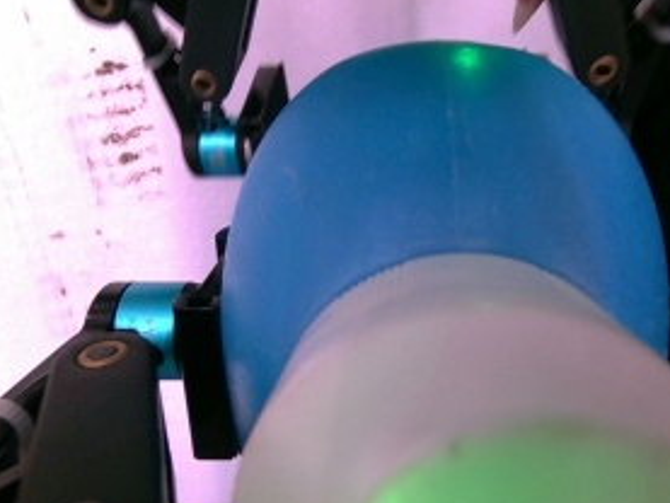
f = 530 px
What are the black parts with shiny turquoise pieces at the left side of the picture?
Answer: They are parts of a robotic gripper.
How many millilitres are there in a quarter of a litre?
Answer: 250 millilitres
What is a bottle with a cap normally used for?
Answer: Holding liquids
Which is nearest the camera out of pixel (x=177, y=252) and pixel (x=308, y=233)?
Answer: pixel (x=308, y=233)
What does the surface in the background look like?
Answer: It is a pale, pinkish-white surface with some dark marks on it.
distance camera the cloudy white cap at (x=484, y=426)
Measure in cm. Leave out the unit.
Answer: 5.5
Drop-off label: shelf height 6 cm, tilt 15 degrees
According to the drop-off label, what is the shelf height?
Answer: The shelf height is 6 cm.
